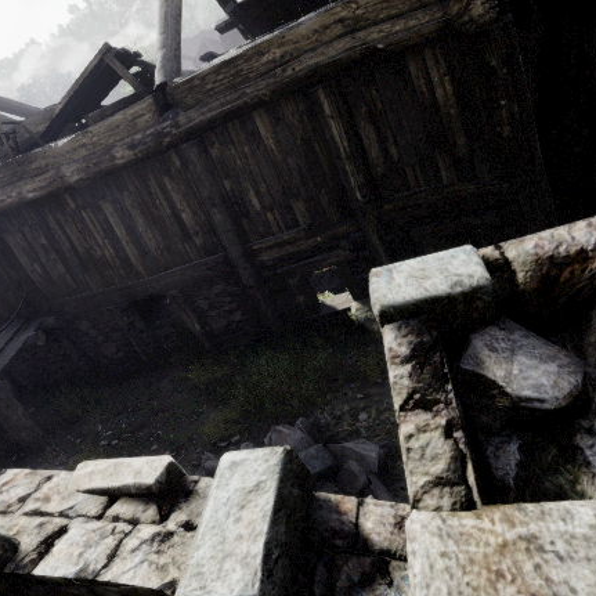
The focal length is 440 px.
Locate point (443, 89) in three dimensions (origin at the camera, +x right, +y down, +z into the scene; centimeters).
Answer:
(205, -298, 636)

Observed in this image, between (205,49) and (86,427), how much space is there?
5033 cm

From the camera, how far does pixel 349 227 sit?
7.71 metres

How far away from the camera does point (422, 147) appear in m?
6.88

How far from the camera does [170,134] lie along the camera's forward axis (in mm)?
7107

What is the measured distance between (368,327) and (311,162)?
10.0ft

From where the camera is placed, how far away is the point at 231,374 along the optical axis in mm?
8522

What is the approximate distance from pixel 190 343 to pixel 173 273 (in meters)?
2.49

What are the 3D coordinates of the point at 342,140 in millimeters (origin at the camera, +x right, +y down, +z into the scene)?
(665, -2440, 6819)

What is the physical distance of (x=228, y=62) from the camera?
6.50m

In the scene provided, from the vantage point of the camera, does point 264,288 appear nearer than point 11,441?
Yes

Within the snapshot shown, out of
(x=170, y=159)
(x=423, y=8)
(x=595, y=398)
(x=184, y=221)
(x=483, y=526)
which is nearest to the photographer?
(x=483, y=526)

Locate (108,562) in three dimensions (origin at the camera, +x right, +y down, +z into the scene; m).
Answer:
(-0.98, 1.36, 2.26)

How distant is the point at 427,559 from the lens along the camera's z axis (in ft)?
4.64

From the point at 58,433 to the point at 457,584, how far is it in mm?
9576

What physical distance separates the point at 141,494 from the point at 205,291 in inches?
248

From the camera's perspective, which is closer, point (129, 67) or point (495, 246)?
point (495, 246)

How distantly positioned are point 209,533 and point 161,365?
8169 millimetres

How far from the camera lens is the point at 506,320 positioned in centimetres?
188

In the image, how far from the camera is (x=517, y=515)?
1.42m

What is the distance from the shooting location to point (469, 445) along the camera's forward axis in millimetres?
1708

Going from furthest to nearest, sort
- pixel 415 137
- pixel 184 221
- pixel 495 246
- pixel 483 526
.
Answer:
pixel 184 221 → pixel 415 137 → pixel 495 246 → pixel 483 526
